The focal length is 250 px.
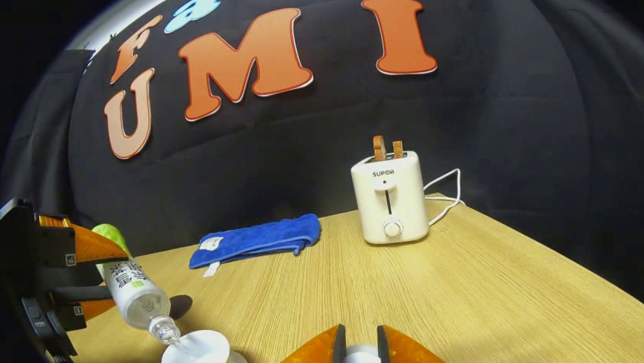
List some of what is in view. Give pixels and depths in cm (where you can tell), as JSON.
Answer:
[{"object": "tilted water bottle", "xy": [135, 295]}, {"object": "folded blue cloth", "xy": [256, 239], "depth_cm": 56.4}, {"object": "toaster", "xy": [388, 197], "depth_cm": 39.8}]

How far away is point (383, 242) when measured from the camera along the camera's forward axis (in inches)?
16.33

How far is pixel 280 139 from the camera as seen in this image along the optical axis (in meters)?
0.64

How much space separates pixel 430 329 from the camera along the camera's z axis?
0.18 meters

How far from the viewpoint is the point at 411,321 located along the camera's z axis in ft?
0.66

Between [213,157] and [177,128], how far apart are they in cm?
16.4

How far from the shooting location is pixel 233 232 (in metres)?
0.64

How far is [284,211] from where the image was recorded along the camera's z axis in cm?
69.5

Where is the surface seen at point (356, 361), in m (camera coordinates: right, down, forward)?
(0.014, 0.101, 0.091)

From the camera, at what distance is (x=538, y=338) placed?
0.11 metres

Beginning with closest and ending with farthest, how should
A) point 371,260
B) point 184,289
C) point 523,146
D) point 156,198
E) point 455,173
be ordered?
point 371,260 → point 184,289 → point 523,146 → point 455,173 → point 156,198

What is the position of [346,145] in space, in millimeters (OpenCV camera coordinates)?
(60, -107, 631)

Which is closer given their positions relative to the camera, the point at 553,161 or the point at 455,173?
the point at 553,161

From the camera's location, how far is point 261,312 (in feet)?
0.95

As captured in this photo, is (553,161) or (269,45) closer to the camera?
(553,161)

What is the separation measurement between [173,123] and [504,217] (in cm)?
100.4

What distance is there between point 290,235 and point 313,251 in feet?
0.29

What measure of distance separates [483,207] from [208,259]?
30.05 inches
